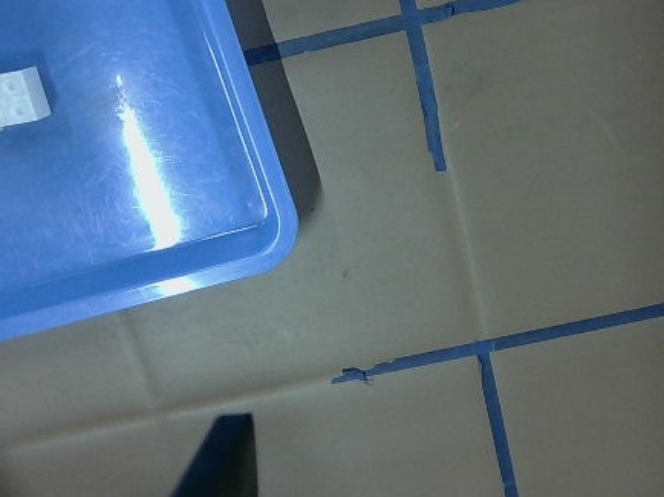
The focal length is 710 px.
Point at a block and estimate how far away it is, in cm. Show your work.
Position in the image: (11, 97)
Edges: (6, 74), (17, 122)
Span in pixels = √((17 - 6)² + (122 - 74)²) = 49 px
Actual span ≈ 3.0 cm
Distance = focal length · actual span / span in pixels = 710 · 3.0 / 49 = 43.5 cm
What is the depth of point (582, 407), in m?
0.533
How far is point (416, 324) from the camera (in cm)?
51.0
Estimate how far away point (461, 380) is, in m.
0.525
